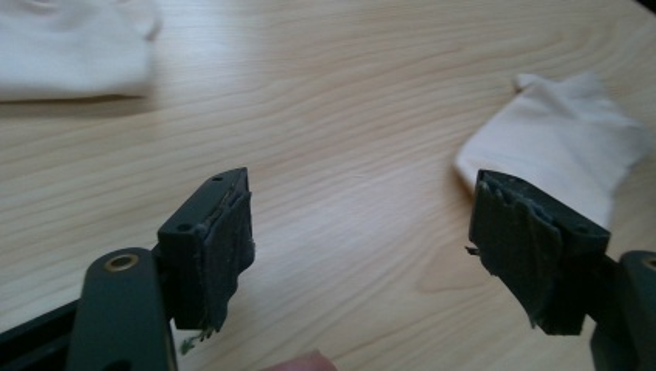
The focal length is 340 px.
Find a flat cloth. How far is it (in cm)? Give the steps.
Position in the image: (560, 158)
Edges: (496, 114), (624, 177)
Apparent span = √((624 − 496)² + (177 − 114)²) = 143 px
True span ≈ 9.0 cm
Distance = focal length × true span ÷ apparent span = 340 × 9.0 ÷ 143 = 21.4 cm
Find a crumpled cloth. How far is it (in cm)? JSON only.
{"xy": [73, 50], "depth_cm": 14.6}
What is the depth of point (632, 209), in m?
0.198
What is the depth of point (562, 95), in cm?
24.6
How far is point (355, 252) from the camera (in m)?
0.142
